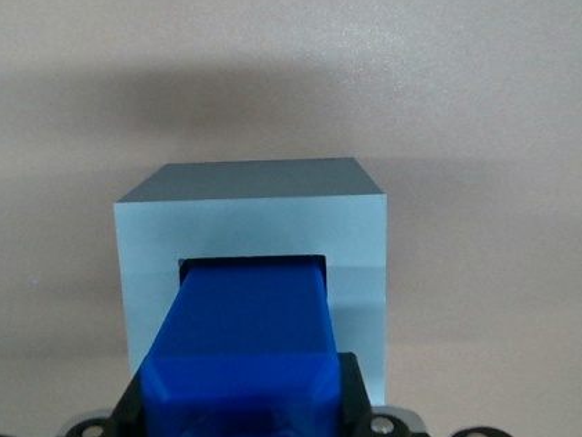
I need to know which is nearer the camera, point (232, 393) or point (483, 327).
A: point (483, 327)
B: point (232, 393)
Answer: B
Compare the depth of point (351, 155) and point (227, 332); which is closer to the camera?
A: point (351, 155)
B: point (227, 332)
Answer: B
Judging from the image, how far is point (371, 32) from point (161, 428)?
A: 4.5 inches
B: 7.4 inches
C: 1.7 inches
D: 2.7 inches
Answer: B
